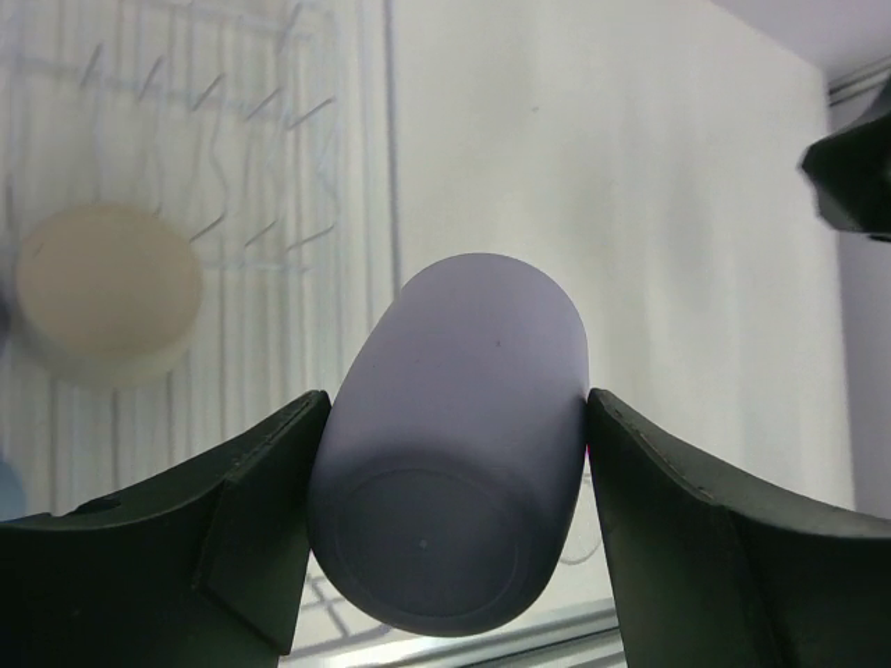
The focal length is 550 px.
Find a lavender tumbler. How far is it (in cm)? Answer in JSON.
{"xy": [453, 487], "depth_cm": 10.4}
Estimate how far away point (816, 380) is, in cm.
73.4
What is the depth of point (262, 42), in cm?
39.3
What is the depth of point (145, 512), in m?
0.070
